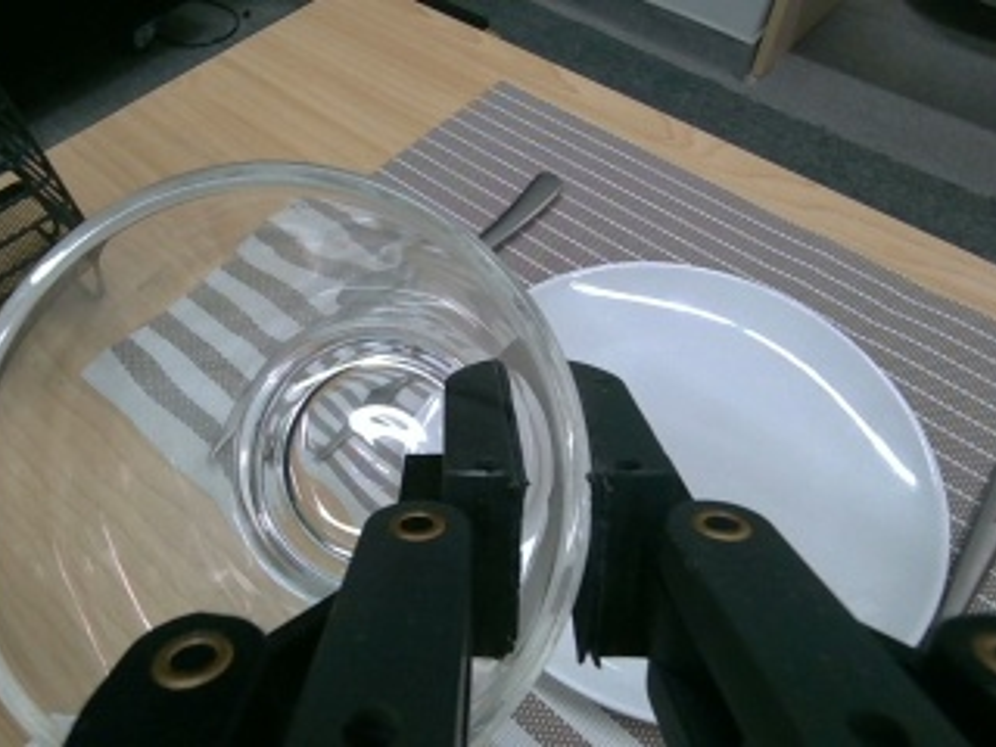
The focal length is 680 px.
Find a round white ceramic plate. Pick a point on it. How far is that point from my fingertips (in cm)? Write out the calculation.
Where the fingertips would meet: pixel (521, 412), depth ~ 11.2 cm
Round white ceramic plate: pixel (779, 415), depth ~ 29.1 cm
Forward = object depth - fingertip depth = 29.1 - 11.2 = 17.9 cm
Right of the fingertips ~ 12.6 cm
Down from the fingertips ~ 1.2 cm
Total distance = sqrt(forward**2 + right**2 + down**2) = sqrt(17.9**2 + 12.6**2 + 1.2**2) = 21.9 cm
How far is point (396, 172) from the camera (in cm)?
39.0
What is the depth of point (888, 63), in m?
1.411
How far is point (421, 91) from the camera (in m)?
0.433
